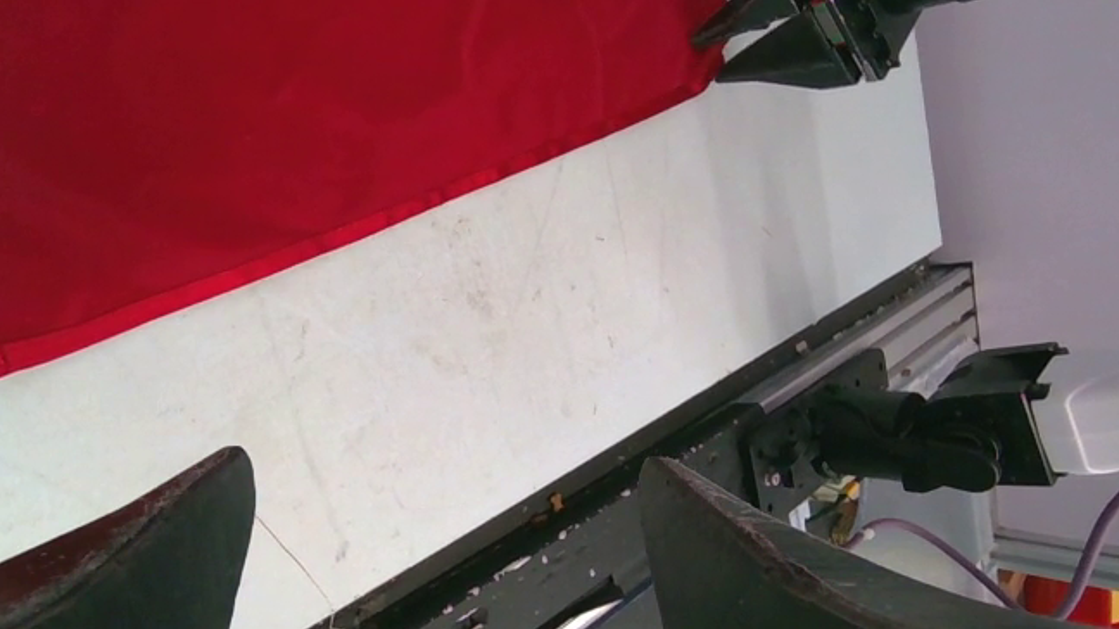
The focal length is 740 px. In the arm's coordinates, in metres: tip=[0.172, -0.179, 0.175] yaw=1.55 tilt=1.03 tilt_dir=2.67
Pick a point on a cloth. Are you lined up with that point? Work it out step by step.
Cloth: at (123, 133)
Going straight down, the gripper lands at: (189, 429)
Gap right in the image ~ -0.024 m
Gap up in the image ~ 0.110 m
Image right, in the arm's axes = (cos(yaw), sin(yaw)) = (cos(1.55), sin(1.55)) = (0.021, 1.000)
Image up, in the arm's axes = (-sin(yaw), cos(yaw)) = (-1.000, 0.021)
Move = gap right * image right + gap up * image up = -0.024 * (0.021, 1.000) + 0.110 * (-1.000, 0.021) = (-0.111, -0.022) m
New position = tip + move = (0.172, -0.179) + (-0.111, -0.022) = (0.061, -0.201) m
Length of the move = sqrt((-0.111)**2 + (-0.022)**2) = 0.113 m
Lined up (within 0.02 m)? 0.113 >= 0.02, so no
